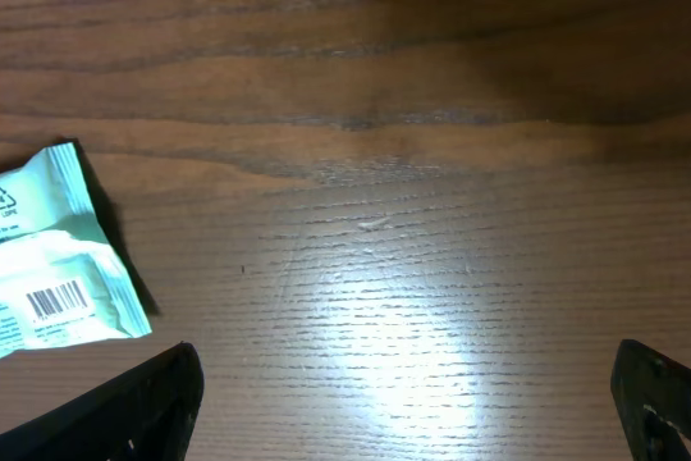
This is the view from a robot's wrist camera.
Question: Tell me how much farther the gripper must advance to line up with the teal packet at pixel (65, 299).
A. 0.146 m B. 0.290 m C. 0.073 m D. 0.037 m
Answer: C

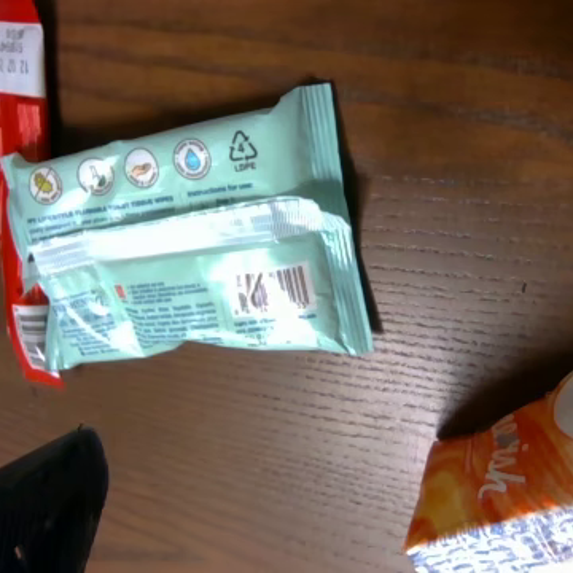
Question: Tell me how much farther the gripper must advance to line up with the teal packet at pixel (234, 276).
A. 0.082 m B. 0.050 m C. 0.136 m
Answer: A

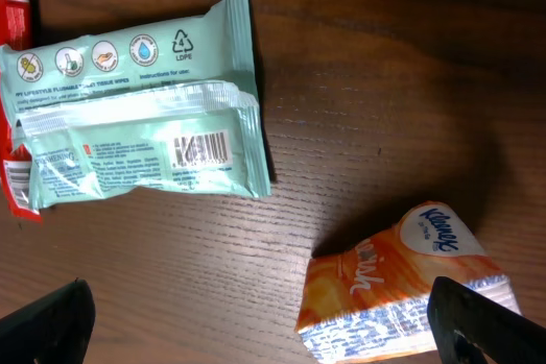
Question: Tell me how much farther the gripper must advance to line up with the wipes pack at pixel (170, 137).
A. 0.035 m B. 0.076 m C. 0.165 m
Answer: B

